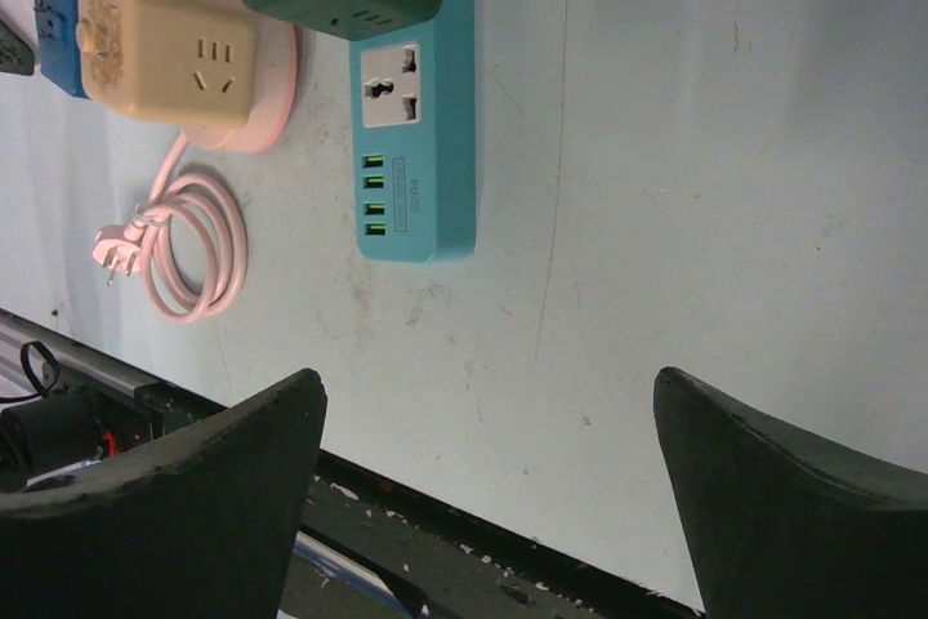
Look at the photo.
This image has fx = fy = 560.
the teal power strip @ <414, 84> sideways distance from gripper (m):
left 0.031
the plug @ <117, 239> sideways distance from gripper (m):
left 0.264
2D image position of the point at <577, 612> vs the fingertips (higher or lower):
lower
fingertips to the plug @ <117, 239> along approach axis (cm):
20.7
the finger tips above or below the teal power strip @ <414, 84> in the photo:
below
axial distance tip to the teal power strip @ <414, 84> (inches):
5.7
